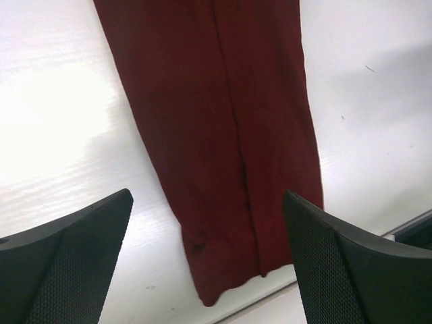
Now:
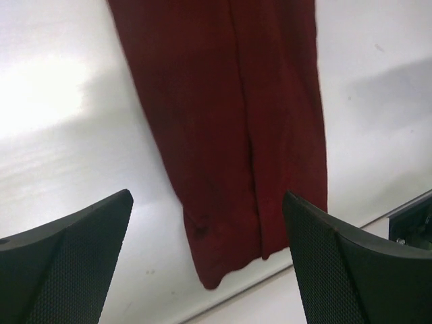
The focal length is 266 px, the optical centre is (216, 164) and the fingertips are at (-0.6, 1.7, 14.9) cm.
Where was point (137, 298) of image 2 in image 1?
[138, 314]
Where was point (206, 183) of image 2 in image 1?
[203, 202]
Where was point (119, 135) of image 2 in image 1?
[121, 157]
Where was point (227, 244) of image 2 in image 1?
[225, 261]
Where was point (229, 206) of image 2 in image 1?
[225, 224]
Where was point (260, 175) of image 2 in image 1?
[255, 193]
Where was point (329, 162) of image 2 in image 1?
[323, 178]
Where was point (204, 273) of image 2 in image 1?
[202, 290]
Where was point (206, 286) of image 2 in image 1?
[205, 303]
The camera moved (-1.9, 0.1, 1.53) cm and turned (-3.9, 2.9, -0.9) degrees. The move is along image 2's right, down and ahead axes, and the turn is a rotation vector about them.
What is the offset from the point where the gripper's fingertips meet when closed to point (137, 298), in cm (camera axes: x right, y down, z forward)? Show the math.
Match in image 1: (138, 314)
Lens distortion: small
With the camera's turn undone = (138, 314) rotated by (3.9, -2.9, 0.9) degrees = (124, 292)
Disparity in x = 124 − 137 = -13 px
Pixels from centre = 124 − 216 = -92 px
Depth = (focal length × move right − pixels from centre × move ahead) / disparity = (266 × (-1.9) − (-92) × 1.53) / (-13) = (-505.4 − (-140.76)) / (-13) = -364.64 / (-13) = 28.0 cm
Right of the camera ≈ -8.4 cm
Down from the camera ≈ 14.3 cm
Offset = (right, down, depth) − fingertips = (-8.4, 14.3, 28.0) − (-0.6, 1.7, 14.9) = (-7.8, 12.6, 13.1) cm
Would the fingertips close on that exact spot? no
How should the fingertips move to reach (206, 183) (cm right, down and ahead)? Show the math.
Match in image 1: (203, 202)
Lens distortion: small
With the camera's turn undone = (203, 202) rotated by (3.9, -2.9, 0.9) degrees = (189, 183)
Disparity in x = 189 − 206 = -17 px
Pixels from centre = 189 − 216 = -27 px
Depth = (focal length × move right − pixels from centre × move ahead) / disparity = (266 × (-1.9) − (-27) × 1.53) / (-17) = (-505.4 − (-41.31)) / (-17) = -464.09 / (-17) = 27.3 cm
Right of the camera = (x − centre x) × depth / focal length = (206 − 216) × 27.3 / 266 = -1.0 cm
Down from the camera = (y − centre y) × depth / focal length = (183 − 164) × 27.3 / 266 = 2.0 cm
Offset = (right, down, depth) − fingertips = (-1.0, 2.0, 27.3) − (-0.6, 1.7, 14.9) = (-0.4, 0.3, 12.4) cm
Would the fingertips close on that exact spot? no
